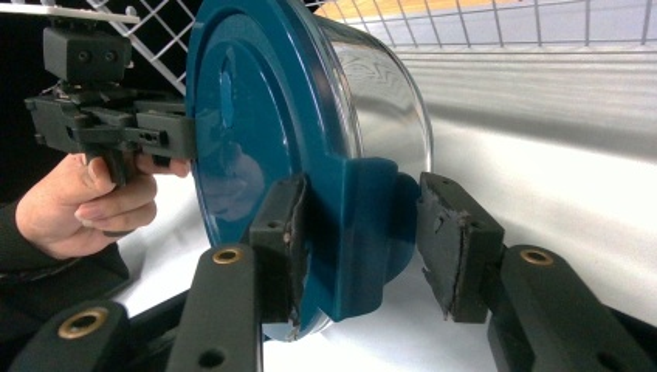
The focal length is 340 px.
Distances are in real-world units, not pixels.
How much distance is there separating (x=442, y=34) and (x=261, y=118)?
228 millimetres

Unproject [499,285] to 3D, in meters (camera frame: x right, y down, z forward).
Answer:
(0.036, 0.020, 0.069)

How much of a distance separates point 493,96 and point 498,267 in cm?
17.1

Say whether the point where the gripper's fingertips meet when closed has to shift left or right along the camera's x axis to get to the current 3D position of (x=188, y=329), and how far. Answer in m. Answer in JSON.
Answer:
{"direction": "left", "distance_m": 0.030}

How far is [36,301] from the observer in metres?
0.284

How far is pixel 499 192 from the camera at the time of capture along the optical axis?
0.170m

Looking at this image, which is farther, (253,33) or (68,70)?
(68,70)

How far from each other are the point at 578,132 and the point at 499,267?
0.453 feet

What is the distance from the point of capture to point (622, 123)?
15.9 cm

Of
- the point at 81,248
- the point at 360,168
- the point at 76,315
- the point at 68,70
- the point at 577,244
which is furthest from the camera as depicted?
the point at 81,248

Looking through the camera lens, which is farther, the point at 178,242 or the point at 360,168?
the point at 178,242

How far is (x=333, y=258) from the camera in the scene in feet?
0.300

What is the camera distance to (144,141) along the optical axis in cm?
19.3

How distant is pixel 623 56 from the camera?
0.180 m

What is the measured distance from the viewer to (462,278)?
2.95 inches

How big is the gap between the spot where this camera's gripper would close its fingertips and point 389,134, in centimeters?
3.0

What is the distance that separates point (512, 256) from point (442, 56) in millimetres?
234

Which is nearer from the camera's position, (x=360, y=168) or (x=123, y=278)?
(x=360, y=168)

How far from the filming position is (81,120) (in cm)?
19.0

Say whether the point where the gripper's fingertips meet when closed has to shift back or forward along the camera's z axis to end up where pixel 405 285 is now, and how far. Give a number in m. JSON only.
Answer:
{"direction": "forward", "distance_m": 0.069}

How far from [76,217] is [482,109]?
0.952 ft

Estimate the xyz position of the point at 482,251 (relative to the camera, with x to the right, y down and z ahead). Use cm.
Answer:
(3.4, 1.4, 7.3)

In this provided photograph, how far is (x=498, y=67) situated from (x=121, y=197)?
0.919 feet

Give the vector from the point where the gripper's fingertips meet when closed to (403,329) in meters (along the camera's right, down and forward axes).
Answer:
(0.029, 0.063, 0.056)

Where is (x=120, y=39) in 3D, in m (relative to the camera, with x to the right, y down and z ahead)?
(-0.146, -0.104, 0.236)

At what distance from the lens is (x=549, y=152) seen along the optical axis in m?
0.169

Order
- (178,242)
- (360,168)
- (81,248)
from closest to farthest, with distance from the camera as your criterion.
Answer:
1. (360,168)
2. (81,248)
3. (178,242)
